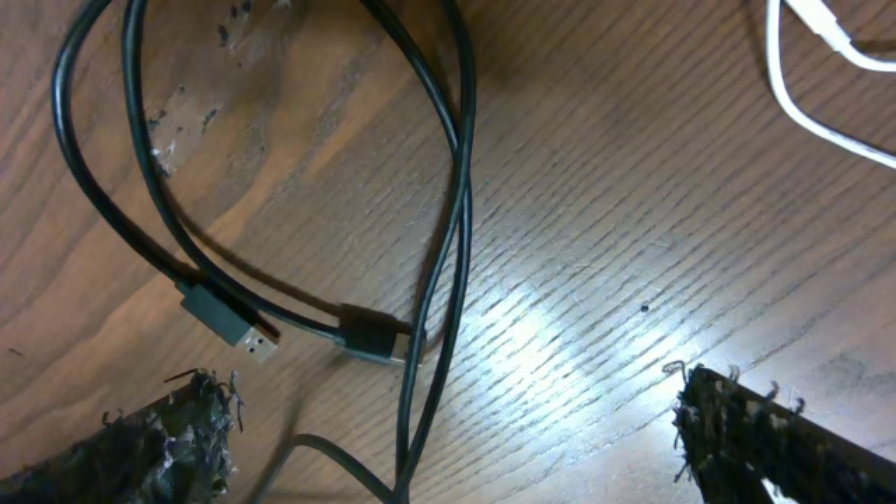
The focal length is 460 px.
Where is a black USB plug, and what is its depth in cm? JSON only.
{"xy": [238, 326], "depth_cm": 17.7}
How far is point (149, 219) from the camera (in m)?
0.170
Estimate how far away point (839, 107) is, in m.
0.138
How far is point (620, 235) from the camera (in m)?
0.158
